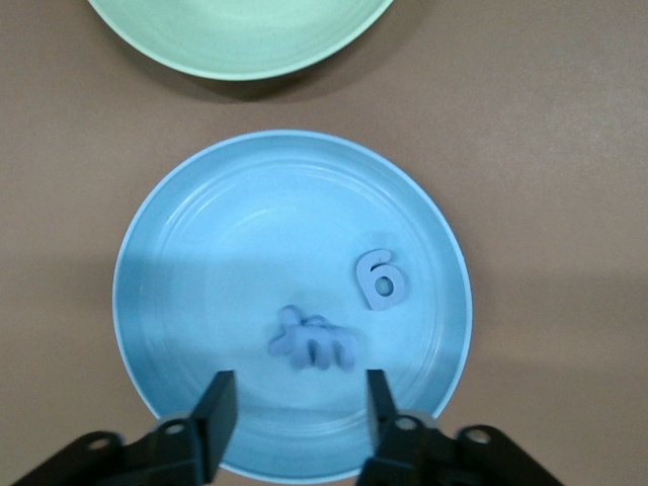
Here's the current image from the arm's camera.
<question>Depth reading at the spot at (280, 33)?
(A) 223 millimetres (B) 416 millimetres</question>
<answer>A</answer>
<question>So how far away from us is the spot at (631, 384) in this picture?
(A) 107 millimetres (B) 23 millimetres (C) 50 millimetres (D) 229 millimetres</question>
<answer>D</answer>
<question>the depth at the plate at (203, 273)?
(A) 123 millimetres (B) 237 millimetres (C) 33 millimetres (D) 64 millimetres</question>
<answer>B</answer>
